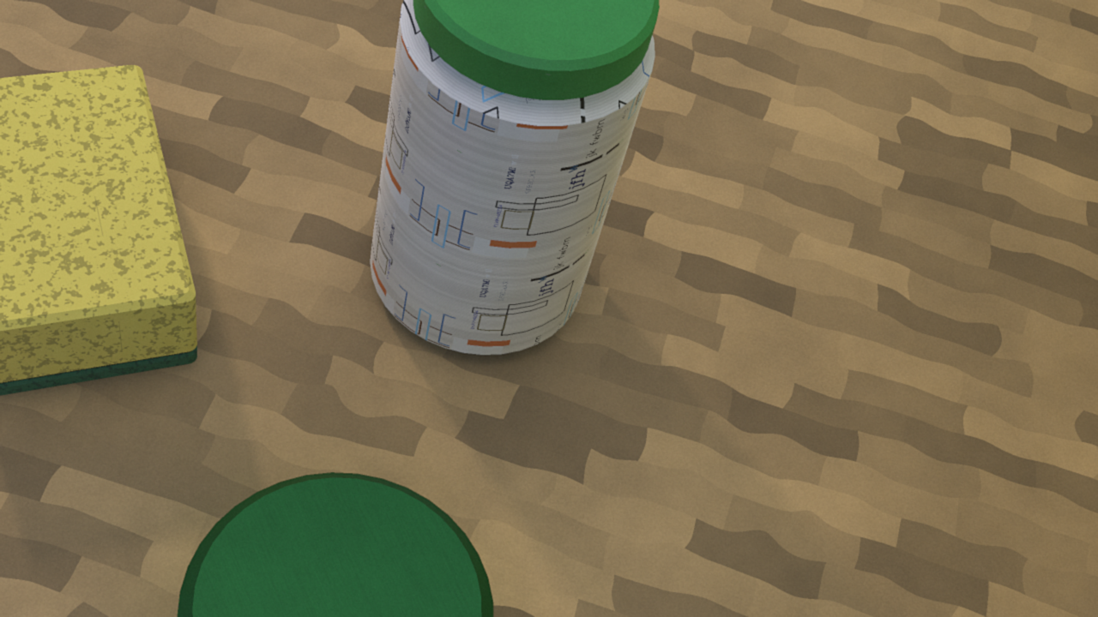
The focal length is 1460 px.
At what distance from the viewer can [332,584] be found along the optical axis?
39.4cm

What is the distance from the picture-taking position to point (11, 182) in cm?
45.4

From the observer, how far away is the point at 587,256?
469mm

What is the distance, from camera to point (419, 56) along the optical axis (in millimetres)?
402

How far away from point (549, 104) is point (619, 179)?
0.512 feet

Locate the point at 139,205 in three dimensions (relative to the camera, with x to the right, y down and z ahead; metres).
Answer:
(-0.128, -0.032, 0.457)

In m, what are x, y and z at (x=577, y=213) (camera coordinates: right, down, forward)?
(0.009, -0.028, 0.437)

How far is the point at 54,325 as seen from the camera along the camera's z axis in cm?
42.9

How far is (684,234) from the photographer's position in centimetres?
53.9

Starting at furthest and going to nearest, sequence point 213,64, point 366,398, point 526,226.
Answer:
1. point 213,64
2. point 366,398
3. point 526,226

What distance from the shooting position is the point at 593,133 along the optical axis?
0.41 metres

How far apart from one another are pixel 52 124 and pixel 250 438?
0.397ft

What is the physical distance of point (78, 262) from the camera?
17.32 inches

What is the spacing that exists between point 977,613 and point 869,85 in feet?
0.78

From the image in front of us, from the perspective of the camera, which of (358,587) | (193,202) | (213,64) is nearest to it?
(358,587)

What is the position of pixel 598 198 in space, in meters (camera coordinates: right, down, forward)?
(0.015, -0.033, 0.440)

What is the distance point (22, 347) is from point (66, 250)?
32mm

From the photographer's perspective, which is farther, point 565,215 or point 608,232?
point 608,232

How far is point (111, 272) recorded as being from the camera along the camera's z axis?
440 mm

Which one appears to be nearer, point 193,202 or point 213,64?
point 193,202

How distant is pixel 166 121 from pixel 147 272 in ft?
0.34

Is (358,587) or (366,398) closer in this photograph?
(358,587)
